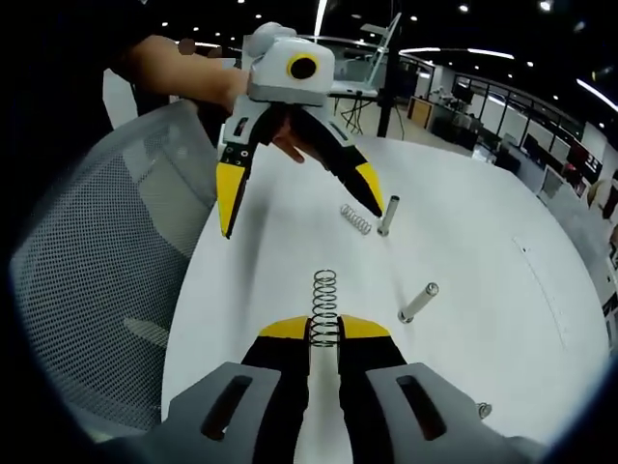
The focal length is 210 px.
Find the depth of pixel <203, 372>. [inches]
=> Roughly 4.8 in from the viewpoint.
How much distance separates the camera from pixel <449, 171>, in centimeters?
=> The depth is 47.3 cm.
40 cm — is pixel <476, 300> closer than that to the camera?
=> Yep.
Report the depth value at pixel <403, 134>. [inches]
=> About 124.6 in from the camera.
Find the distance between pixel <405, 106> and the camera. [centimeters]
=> Approximately 462.4 cm.
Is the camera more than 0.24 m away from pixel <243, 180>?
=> Nope.
